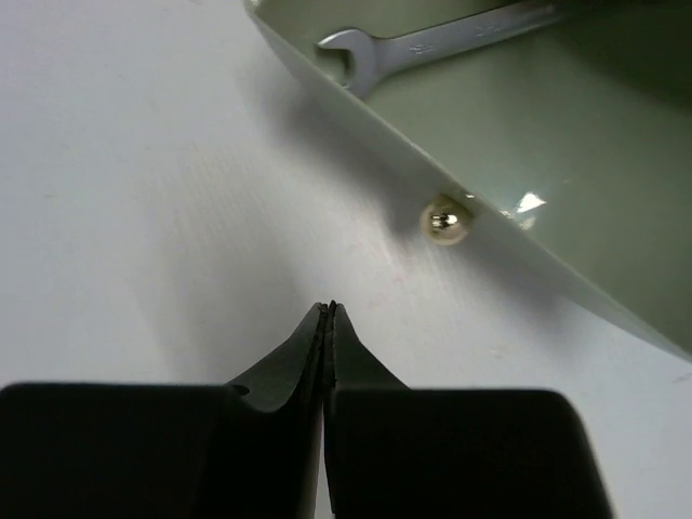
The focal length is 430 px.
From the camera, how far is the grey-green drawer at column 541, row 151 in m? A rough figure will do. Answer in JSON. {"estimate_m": 0.24}
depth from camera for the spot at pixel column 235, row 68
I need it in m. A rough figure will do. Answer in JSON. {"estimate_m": 0.23}
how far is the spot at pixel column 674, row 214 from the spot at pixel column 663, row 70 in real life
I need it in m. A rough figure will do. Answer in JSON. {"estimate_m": 0.08}
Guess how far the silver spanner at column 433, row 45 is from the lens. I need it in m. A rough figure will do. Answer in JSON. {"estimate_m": 0.22}
